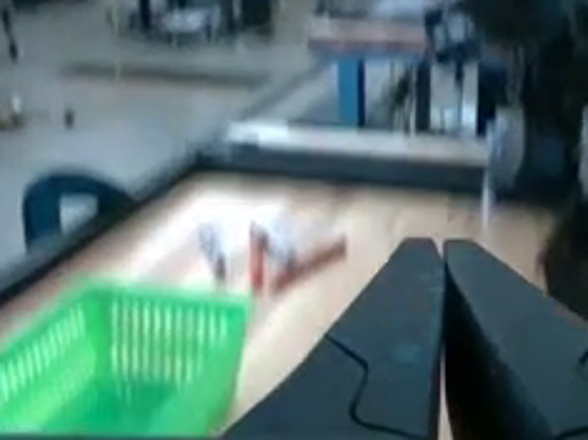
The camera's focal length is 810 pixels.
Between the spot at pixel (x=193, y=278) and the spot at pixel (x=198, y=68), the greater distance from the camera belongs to the spot at pixel (x=198, y=68).
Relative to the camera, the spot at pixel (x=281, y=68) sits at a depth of 5.3 meters.
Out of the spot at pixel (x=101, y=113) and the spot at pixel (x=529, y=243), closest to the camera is the spot at pixel (x=529, y=243).
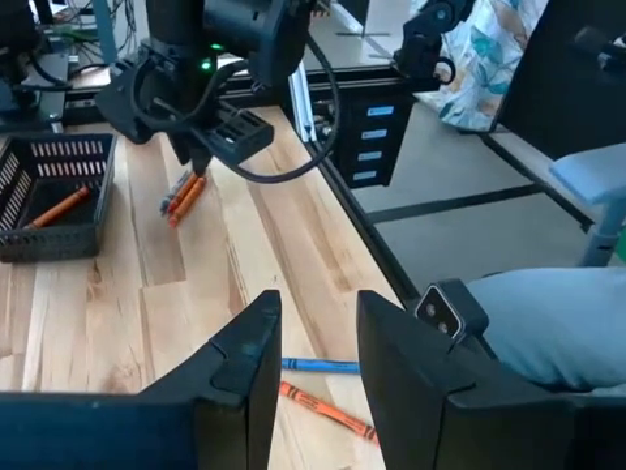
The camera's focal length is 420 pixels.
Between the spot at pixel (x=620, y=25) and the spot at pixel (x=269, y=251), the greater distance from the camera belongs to the spot at pixel (x=620, y=25).
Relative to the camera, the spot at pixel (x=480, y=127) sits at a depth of 2.3 meters.
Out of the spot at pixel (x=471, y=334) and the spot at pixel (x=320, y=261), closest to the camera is the spot at pixel (x=471, y=334).
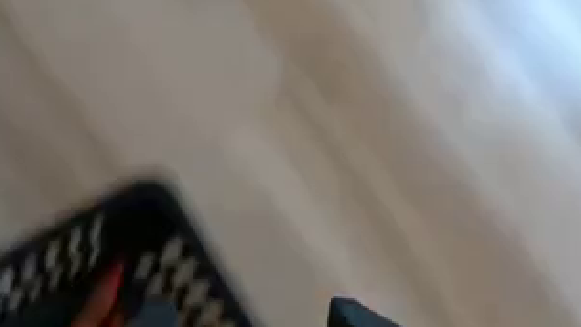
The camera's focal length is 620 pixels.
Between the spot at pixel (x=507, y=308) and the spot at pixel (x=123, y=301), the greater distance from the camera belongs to the spot at pixel (x=507, y=308).
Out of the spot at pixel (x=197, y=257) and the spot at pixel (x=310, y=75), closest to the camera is the spot at pixel (x=197, y=257).
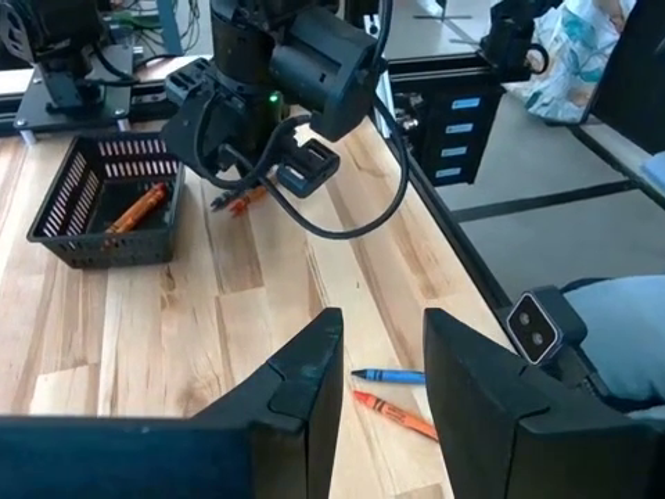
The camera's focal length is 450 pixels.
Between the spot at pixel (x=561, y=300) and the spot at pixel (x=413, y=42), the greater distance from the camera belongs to the spot at pixel (x=413, y=42).
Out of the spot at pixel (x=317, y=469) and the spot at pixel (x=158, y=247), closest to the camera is the spot at pixel (x=317, y=469).
